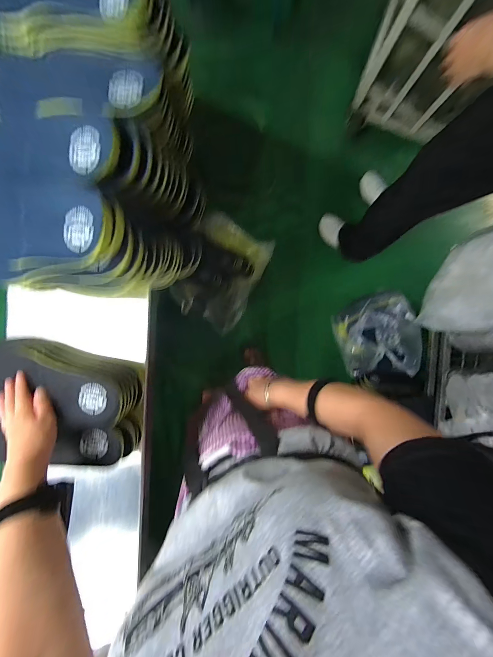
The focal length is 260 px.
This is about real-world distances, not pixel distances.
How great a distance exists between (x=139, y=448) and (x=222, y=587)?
0.32m

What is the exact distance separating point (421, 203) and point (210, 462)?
85.9 centimetres

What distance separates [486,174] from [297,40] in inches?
43.40

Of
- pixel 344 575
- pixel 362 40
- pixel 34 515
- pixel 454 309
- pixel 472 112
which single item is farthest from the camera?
pixel 362 40

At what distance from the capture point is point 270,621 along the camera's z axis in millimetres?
152

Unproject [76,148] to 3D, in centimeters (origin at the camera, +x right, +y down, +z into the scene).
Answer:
(-18.1, -19.1, 28.1)

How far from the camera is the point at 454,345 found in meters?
0.95

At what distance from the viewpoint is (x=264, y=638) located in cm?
14.7

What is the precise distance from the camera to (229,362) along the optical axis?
1118 millimetres

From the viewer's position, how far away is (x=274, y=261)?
3.704 feet

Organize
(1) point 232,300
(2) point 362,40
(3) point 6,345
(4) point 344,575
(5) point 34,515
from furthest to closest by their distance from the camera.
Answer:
(2) point 362,40 > (1) point 232,300 > (3) point 6,345 > (5) point 34,515 > (4) point 344,575

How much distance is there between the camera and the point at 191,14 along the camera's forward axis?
1.09m

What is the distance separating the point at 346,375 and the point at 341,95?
4.574 feet

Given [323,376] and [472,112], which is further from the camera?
[323,376]

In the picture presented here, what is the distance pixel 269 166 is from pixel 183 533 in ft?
4.09

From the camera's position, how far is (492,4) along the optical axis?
0.61m

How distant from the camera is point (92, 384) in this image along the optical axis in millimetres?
378

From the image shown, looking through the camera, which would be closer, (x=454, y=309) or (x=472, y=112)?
(x=472, y=112)

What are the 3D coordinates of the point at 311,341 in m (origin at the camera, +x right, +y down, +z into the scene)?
(0.280, 0.055, 1.135)

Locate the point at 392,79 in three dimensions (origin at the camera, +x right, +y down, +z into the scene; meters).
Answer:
(0.464, -0.795, 0.842)

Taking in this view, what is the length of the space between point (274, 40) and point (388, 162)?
0.72m

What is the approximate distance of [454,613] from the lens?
12.7 cm

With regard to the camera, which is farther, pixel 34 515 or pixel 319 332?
pixel 319 332
